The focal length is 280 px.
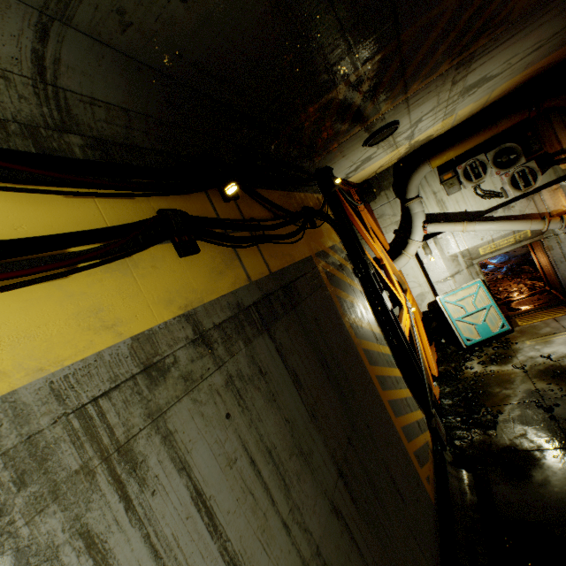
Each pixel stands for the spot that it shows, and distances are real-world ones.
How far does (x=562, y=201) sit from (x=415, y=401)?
8.21 meters

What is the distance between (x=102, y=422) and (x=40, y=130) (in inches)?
67.9

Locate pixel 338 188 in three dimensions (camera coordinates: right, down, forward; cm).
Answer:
(149, -254, 764)

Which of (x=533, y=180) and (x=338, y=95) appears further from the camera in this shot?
(x=533, y=180)

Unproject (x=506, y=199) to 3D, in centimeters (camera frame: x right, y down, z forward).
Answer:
(750, -281, 951)

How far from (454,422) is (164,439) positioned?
7.71 meters

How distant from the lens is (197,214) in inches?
101

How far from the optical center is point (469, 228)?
9.66 meters

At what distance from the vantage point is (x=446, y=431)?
21.9ft

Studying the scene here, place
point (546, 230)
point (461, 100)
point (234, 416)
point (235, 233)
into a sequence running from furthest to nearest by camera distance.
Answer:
point (546, 230), point (461, 100), point (235, 233), point (234, 416)

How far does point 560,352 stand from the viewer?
777 cm

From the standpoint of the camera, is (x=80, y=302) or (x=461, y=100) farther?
(x=461, y=100)

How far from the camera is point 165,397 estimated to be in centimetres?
169

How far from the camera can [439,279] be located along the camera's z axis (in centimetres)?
1058

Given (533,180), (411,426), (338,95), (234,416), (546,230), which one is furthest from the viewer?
(546,230)

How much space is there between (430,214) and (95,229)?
11307 millimetres

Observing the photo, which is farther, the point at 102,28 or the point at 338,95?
the point at 338,95

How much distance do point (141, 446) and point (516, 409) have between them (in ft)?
27.6

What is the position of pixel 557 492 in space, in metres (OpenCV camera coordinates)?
(4.59, 3.50, 4.73)

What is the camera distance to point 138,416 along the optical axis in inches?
60.2

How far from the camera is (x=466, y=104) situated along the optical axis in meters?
7.50

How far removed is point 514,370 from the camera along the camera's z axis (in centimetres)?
792

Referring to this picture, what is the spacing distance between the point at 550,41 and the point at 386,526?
30.4 ft
